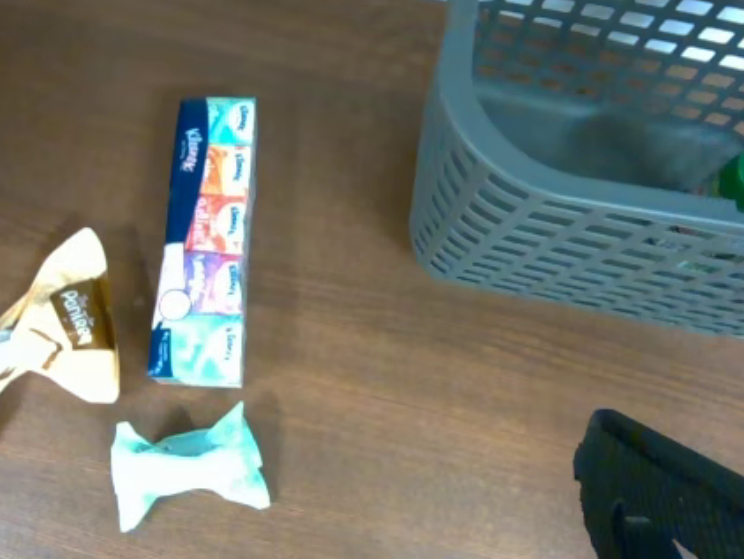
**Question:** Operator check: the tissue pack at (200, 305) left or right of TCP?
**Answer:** left

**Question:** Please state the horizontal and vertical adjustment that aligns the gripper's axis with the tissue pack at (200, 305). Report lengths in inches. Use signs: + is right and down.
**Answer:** -3, 7

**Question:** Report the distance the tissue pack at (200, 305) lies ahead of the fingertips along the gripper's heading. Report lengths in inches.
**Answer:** 13

